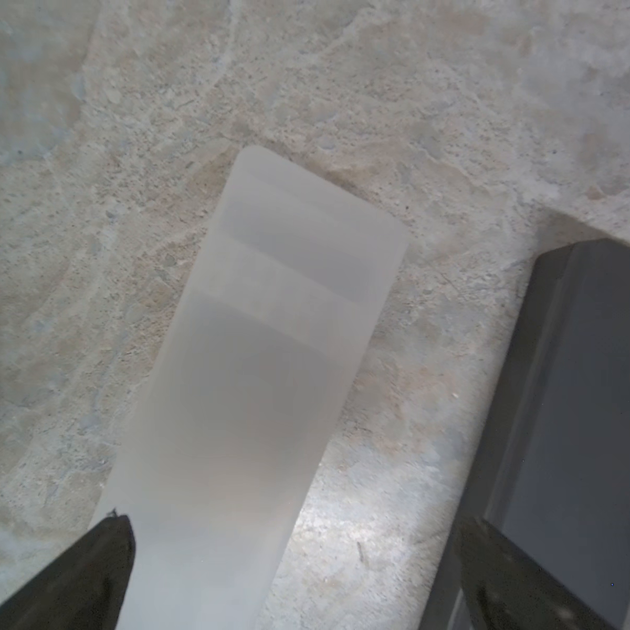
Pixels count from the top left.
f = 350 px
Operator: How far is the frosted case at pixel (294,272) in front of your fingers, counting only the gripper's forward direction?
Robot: The frosted case at pixel (294,272) is 5.3 centimetres ahead.
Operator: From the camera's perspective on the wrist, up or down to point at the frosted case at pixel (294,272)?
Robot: Move the hand up.
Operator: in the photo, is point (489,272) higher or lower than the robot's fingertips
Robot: In the photo, point (489,272) appears higher than the robot's fingertips.
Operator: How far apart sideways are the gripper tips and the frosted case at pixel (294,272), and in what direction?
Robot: About 0.2 centimetres to the left, I think.
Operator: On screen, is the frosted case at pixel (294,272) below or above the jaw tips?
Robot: The frosted case at pixel (294,272) appears above the jaw tips in the picture.
